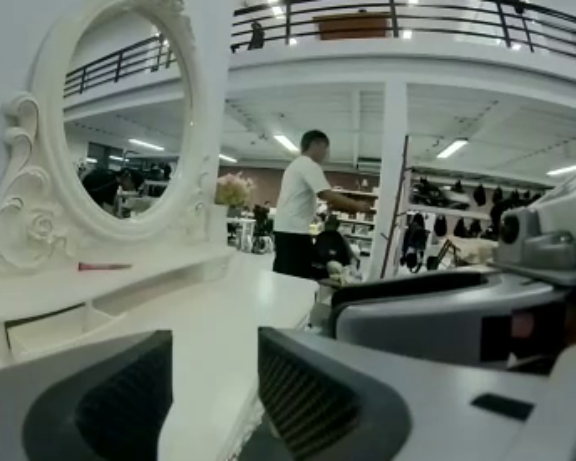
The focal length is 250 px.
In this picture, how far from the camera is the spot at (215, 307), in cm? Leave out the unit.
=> 60.4
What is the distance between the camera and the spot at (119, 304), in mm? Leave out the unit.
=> 484
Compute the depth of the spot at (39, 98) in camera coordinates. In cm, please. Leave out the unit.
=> 25.9
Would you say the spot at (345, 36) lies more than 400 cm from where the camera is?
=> No
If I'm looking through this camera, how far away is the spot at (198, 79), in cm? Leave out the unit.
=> 69.7
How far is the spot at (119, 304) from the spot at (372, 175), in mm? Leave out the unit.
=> 5612
